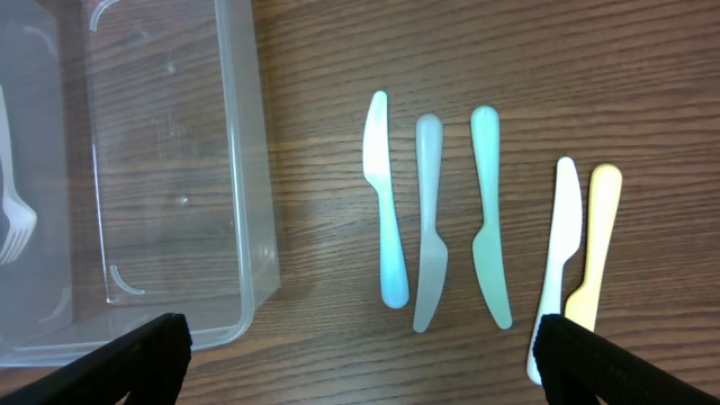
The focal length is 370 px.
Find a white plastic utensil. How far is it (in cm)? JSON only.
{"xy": [429, 129], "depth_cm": 29.8}
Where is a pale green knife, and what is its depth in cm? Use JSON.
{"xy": [484, 122], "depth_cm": 29.2}
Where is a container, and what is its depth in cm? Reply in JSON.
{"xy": [131, 72], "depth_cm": 33.0}
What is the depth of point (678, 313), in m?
0.275
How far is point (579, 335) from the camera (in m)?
0.078
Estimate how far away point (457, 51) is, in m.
0.301
